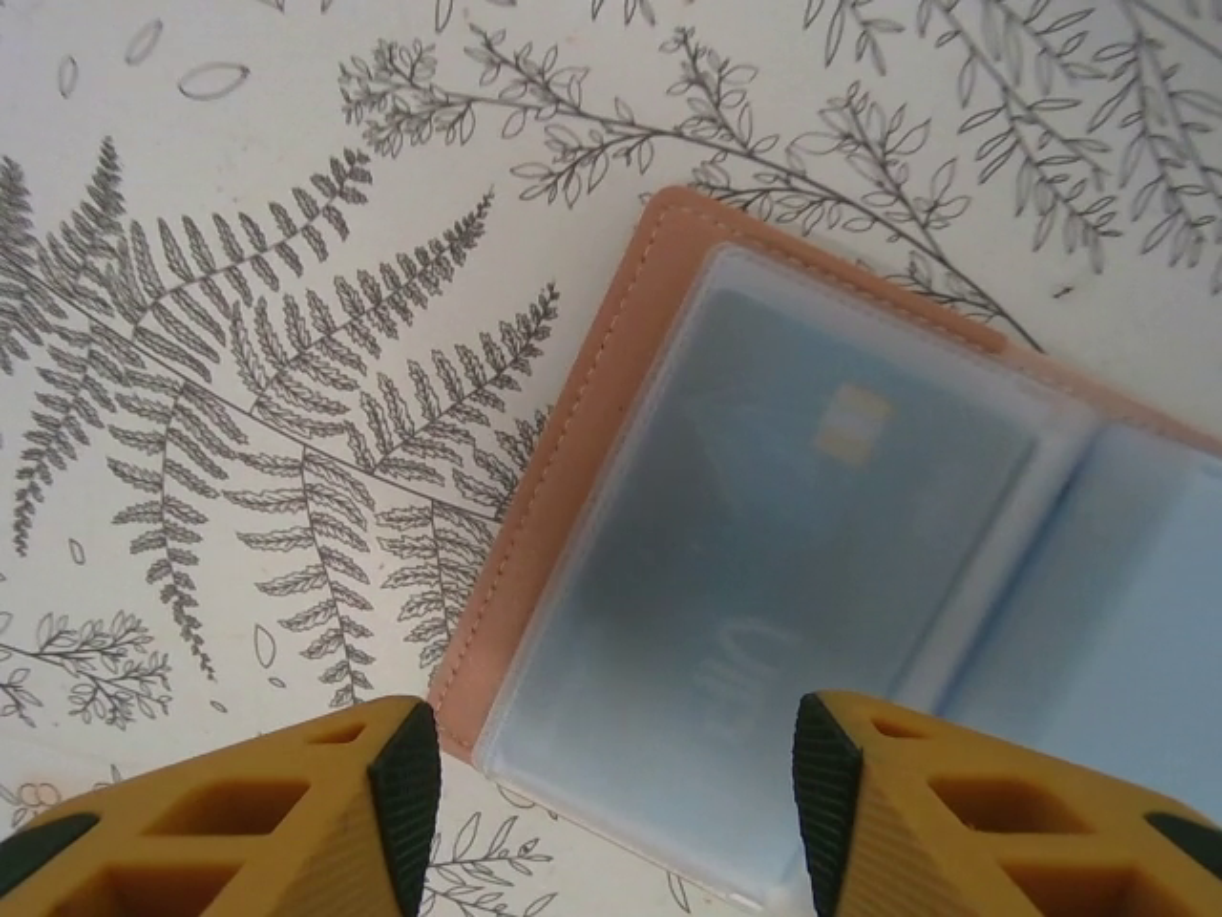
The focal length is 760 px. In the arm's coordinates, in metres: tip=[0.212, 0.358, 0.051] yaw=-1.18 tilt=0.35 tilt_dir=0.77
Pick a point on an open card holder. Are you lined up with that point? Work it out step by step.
Open card holder: at (566, 478)
Where the gripper would land: (641, 645)
Error right in the image ~ -0.012 m
Error up in the image ~ 0.026 m
Image right, in the arm's axes = (cos(yaw), sin(yaw)) = (cos(-1.18), sin(-1.18)) = (0.381, -0.925)
Image up, in the arm's axes = (-sin(yaw), cos(yaw)) = (0.925, 0.381)
Move = error right * image right + error up * image up = -0.012 * (0.381, -0.925) + 0.026 * (0.925, 0.381) = (0.019, 0.021) m
Target = tip + move = (0.212, 0.358) + (0.019, 0.021) = (0.231, 0.379) m
Length of the move = sqrt(0.019**2 + 0.021**2) = 0.028 m
Lined up (within 0.02 m)? 0.028 >= 0.02, so no
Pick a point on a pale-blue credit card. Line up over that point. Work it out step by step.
Pale-blue credit card: at (764, 535)
Where the gripper would land: (641, 645)
Error right in the image ~ 0.019 m
Error up in the image ~ 0.018 m
Image right, in the arm's axes = (cos(yaw), sin(yaw)) = (cos(-1.18), sin(-1.18)) = (0.381, -0.925)
Image up, in the arm's axes = (-sin(yaw), cos(yaw)) = (0.925, 0.381)
Move = error right * image right + error up * image up = 0.019 * (0.381, -0.925) + 0.018 * (0.925, 0.381) = (0.024, -0.011) m
Target = tip + move = (0.212, 0.358) + (0.024, -0.011) = (0.236, 0.347) m
Length of the move = sqrt(0.024**2 + (-0.011)**2) = 0.026 m
Lined up before moving (within 0.02 m)? 0.026 >= 0.02, so no
